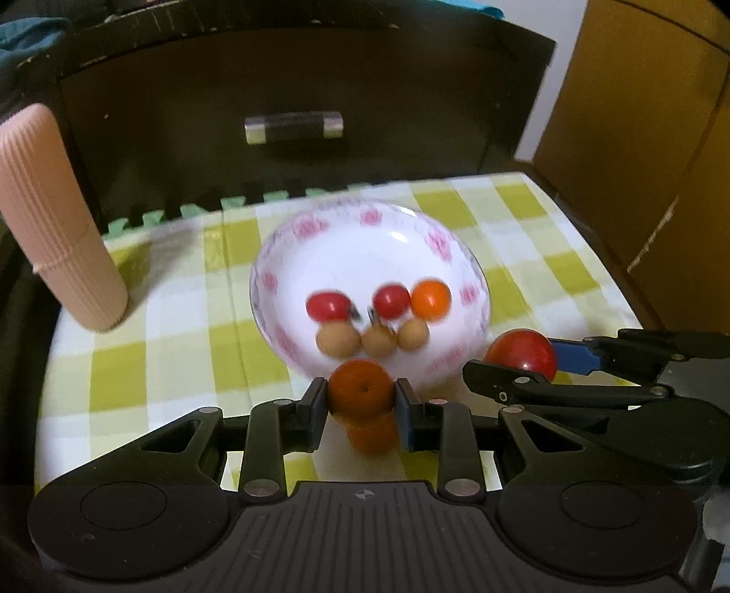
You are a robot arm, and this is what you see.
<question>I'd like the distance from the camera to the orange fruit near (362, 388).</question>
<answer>14.1 cm</answer>
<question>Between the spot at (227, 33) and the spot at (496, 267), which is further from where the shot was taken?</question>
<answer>the spot at (496, 267)</answer>
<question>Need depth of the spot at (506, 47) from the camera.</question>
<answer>24.5 cm</answer>
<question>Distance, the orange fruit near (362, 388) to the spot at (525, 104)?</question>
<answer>36.4 cm</answer>
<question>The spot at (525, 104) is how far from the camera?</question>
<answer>30.7 cm</answer>
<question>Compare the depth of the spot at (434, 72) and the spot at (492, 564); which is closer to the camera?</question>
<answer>the spot at (492, 564)</answer>
